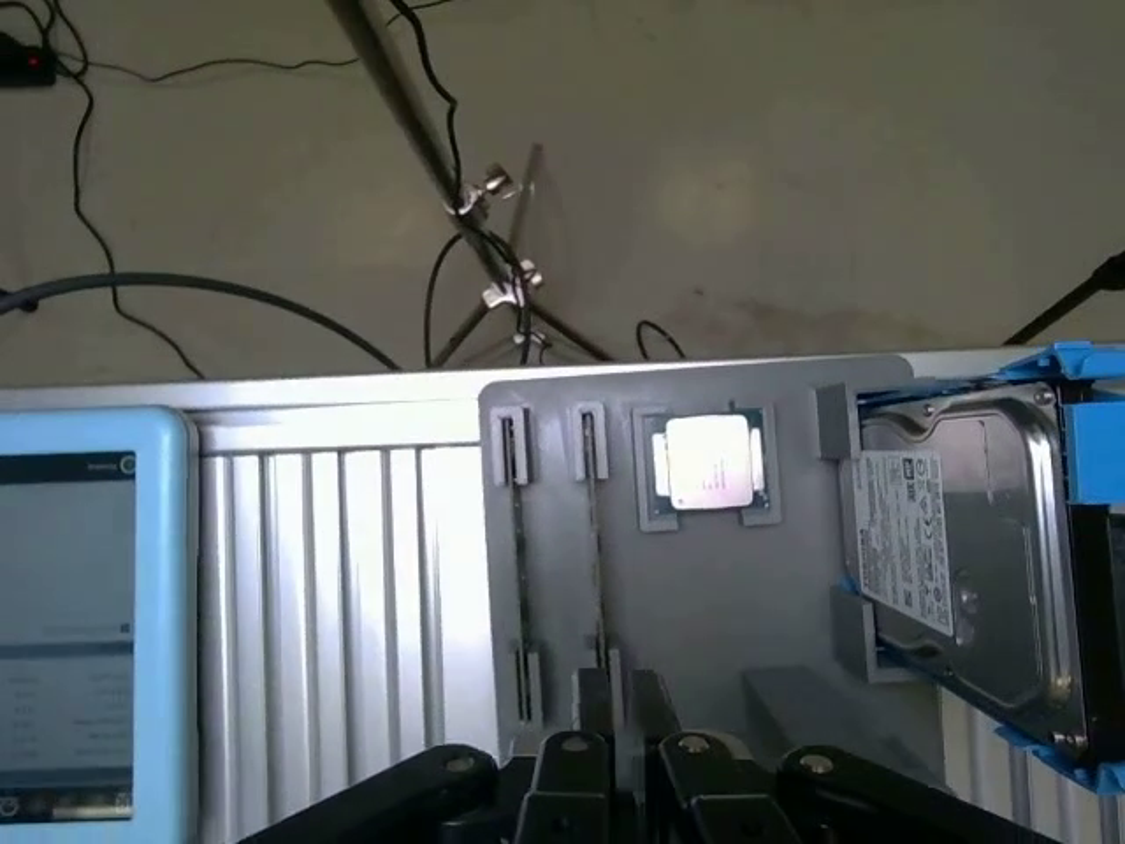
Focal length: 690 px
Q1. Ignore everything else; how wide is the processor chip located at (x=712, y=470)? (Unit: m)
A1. Around 0.049 m across.

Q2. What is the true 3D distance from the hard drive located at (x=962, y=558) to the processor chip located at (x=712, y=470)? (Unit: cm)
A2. approx 11.5 cm

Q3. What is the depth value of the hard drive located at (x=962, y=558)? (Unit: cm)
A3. I'd estimate 21.8 cm.

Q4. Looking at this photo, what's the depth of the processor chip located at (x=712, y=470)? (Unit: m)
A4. 0.315 m, roughly.

